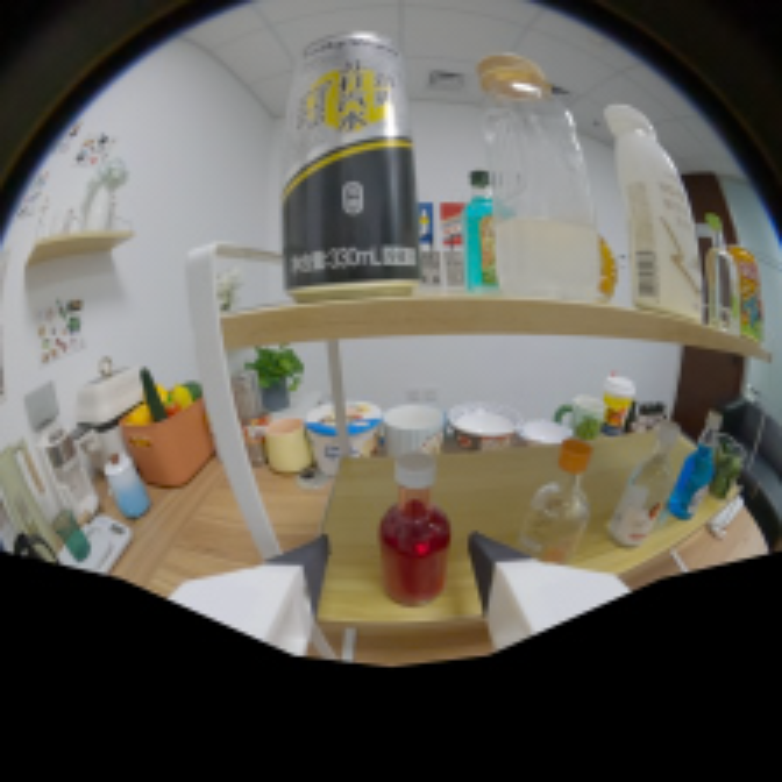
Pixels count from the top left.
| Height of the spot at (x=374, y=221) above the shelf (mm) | 196 |
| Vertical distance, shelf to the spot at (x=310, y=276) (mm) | 179 |
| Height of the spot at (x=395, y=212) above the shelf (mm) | 200 |
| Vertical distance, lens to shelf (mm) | 172 |
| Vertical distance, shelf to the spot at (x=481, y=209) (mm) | 235 |
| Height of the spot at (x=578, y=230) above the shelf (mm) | 200 |
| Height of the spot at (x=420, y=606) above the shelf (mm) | 0 |
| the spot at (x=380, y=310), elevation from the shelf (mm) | 166 |
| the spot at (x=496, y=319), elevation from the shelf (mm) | 163 |
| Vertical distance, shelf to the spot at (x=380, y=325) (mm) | 162 |
